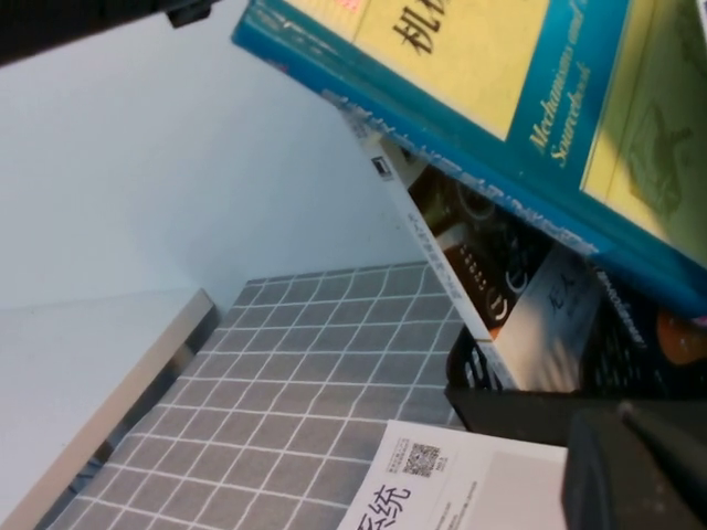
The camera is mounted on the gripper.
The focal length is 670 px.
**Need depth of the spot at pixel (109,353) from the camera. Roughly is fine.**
888 mm.

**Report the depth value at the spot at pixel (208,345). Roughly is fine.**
782 mm.

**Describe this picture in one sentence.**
A tilted view shows several books, some propped up in a dark holder, beside a grey surface with a white grid pattern and a pale wall behind.

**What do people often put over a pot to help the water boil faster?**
A lid

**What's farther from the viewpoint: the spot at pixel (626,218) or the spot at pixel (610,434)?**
The spot at pixel (626,218).

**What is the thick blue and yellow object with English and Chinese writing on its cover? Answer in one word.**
Book

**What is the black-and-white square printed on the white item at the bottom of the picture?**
A QR code

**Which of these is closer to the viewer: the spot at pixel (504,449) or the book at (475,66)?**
The book at (475,66).

